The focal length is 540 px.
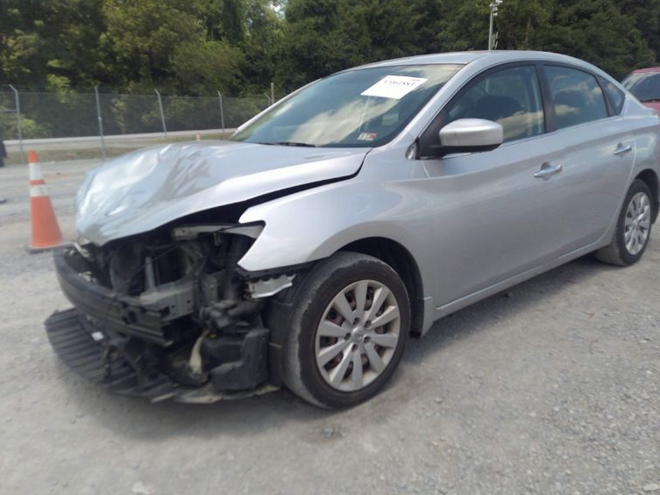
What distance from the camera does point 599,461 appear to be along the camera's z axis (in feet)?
7.41

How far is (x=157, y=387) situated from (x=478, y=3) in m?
36.5

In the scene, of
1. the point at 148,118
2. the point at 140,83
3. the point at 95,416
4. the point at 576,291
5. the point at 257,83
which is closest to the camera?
the point at 95,416

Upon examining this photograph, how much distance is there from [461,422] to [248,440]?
3.28 ft

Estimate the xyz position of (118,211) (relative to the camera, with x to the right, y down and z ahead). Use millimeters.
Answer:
(-1026, -173, 2638)

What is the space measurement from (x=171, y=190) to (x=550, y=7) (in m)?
43.7

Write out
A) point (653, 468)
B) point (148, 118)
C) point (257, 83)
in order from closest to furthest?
1. point (653, 468)
2. point (148, 118)
3. point (257, 83)

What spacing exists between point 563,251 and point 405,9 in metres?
46.4

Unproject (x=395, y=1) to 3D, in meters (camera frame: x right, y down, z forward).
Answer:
(5.64, -21.07, 45.73)

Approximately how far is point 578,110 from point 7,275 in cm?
499

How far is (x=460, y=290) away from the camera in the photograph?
3142mm

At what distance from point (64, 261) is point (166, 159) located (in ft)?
2.64

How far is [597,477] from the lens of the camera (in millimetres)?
2162

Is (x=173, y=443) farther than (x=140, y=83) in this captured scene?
No

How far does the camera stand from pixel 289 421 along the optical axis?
2.62 m

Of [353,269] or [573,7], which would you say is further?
[573,7]

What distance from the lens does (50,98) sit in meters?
19.7

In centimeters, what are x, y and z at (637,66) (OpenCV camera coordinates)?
(2451, -1442, 4216)

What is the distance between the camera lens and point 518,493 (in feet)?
6.89

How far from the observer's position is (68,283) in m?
2.76

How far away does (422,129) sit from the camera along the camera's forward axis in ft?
9.61

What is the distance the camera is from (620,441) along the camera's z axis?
2.38 metres

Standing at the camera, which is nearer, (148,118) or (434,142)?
(434,142)
